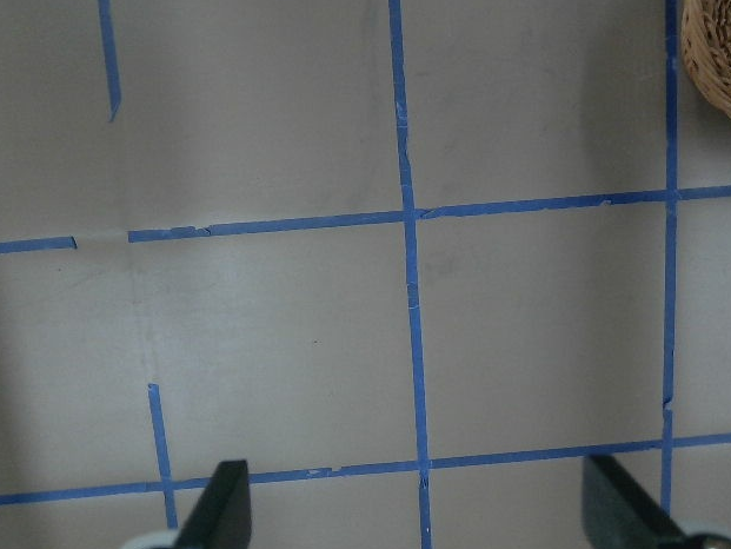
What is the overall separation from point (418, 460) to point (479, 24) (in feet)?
1.301

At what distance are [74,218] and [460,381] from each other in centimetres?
37.6

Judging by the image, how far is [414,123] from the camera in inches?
18.50

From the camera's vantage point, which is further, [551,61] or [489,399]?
[489,399]

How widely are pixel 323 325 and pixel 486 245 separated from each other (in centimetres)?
16.5

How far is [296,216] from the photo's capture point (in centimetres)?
48.2

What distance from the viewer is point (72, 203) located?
479 mm

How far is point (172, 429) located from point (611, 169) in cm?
46.5

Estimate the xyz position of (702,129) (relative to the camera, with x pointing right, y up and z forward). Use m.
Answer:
(0.295, 0.128, 0.475)

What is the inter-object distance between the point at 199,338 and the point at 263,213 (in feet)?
0.423

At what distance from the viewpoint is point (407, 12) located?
45.4 centimetres

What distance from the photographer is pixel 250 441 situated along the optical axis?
51.7 cm

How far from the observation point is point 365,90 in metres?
0.464

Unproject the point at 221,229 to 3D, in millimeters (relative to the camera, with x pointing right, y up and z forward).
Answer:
(-126, 40, 483)

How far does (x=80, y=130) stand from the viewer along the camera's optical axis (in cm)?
46.8

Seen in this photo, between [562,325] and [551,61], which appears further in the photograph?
[562,325]

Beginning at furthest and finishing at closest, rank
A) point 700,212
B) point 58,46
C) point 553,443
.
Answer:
1. point 553,443
2. point 700,212
3. point 58,46

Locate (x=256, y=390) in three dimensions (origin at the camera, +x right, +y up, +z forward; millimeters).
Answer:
(-102, -108, 509)

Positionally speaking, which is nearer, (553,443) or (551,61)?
(551,61)

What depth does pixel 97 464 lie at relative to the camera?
1.702ft

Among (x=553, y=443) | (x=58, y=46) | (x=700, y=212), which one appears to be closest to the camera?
(x=58, y=46)

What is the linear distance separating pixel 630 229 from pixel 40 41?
1.747 ft

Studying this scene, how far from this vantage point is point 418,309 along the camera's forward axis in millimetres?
498
